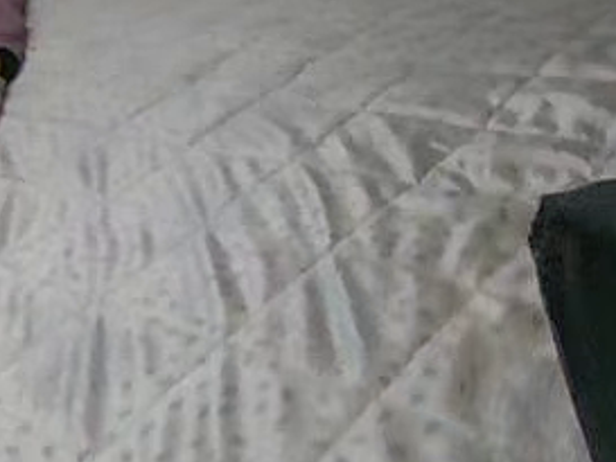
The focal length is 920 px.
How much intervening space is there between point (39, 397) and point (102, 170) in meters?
0.262

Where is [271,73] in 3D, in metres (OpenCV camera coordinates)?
(-0.034, -0.141, 0.818)

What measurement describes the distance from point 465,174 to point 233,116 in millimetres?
218

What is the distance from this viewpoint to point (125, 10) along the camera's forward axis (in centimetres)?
106.1

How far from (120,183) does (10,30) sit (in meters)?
0.401

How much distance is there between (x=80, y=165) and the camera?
0.712m

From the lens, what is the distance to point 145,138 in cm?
73.7

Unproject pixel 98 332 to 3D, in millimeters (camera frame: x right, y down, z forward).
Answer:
(-121, 59, 519)

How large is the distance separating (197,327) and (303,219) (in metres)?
0.120

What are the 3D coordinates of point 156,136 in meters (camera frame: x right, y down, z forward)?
(-0.125, -0.077, 0.738)

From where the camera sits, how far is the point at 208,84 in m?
0.818

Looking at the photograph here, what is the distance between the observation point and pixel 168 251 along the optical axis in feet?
1.917

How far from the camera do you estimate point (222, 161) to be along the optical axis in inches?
26.98

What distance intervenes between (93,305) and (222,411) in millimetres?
132

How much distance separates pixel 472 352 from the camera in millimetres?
469

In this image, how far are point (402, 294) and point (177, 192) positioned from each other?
0.205 m

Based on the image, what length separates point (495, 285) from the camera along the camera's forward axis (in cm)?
51.4

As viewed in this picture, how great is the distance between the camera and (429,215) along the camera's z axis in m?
0.583
